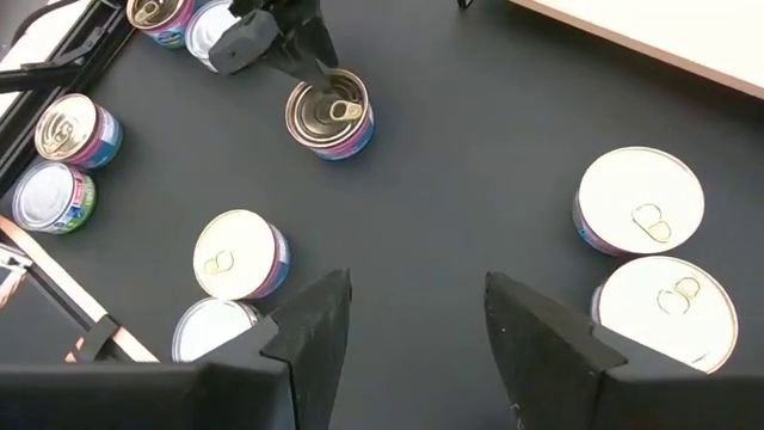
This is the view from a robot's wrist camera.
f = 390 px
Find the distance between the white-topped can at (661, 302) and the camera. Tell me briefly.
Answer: Somewhere near 28.1 cm.
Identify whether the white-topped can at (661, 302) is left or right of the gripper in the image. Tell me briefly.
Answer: Right, judging by the image.
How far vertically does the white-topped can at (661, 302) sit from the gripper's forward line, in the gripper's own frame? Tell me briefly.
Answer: A correction of 10.2 cm down.
